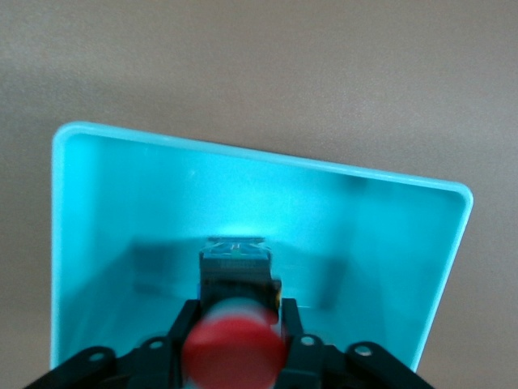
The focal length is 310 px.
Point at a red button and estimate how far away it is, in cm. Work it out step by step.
Pixel: (235, 352)
Edge pixels: (182, 352), (286, 352)
Span in the image = 286 - 182 = 104 px
Real span ≈ 3.7 cm
Depth = focal length · real span / span in the image = 310 · 3.7 / 104 = 11.0 cm
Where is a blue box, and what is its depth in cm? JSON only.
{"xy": [364, 241], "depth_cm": 18.2}
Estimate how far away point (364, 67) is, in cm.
16.7
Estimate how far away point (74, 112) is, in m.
0.156
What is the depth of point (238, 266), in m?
0.149
